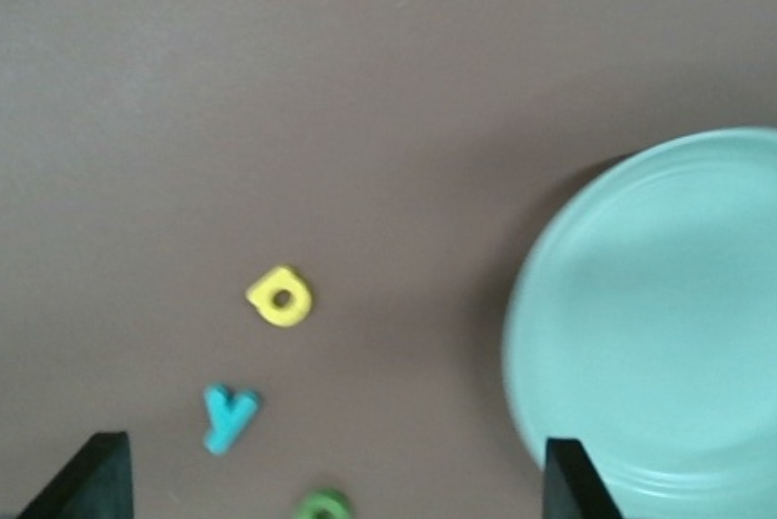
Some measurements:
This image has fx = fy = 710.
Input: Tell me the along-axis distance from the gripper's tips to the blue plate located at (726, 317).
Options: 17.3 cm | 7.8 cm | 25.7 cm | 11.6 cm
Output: 17.3 cm
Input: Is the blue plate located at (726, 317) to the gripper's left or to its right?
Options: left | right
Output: right
